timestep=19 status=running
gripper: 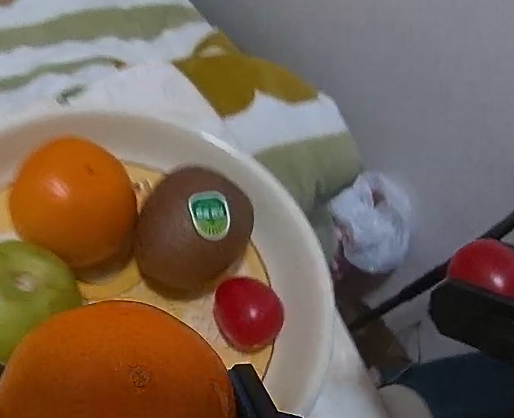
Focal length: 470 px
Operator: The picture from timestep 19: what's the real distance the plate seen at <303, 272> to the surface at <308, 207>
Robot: Roughly 305 mm
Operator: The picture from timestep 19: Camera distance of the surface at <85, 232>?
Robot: Roughly 183 mm
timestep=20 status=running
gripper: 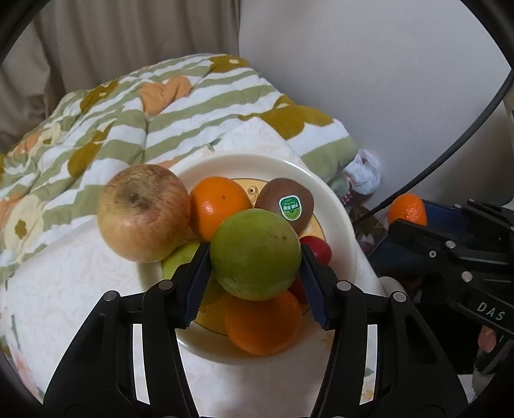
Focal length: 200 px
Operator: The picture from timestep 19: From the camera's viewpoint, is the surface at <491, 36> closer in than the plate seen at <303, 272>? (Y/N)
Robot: N
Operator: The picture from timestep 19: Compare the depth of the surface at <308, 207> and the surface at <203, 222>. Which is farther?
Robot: The surface at <308, 207>
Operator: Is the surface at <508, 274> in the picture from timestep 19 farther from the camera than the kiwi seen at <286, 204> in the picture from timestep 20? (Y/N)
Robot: N
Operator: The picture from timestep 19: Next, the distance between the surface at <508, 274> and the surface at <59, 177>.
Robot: Roughly 171 mm
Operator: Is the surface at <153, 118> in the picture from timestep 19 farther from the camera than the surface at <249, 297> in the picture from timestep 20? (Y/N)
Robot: Y
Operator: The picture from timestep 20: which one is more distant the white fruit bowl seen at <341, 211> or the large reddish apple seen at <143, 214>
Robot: The white fruit bowl
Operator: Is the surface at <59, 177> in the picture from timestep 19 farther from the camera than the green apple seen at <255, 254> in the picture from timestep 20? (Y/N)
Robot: Y
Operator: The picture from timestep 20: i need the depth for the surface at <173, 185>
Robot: Roughly 121 mm
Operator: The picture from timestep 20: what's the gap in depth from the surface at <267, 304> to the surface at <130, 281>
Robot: Roughly 38 mm
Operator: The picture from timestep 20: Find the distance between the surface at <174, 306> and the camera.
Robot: Roughly 65 mm
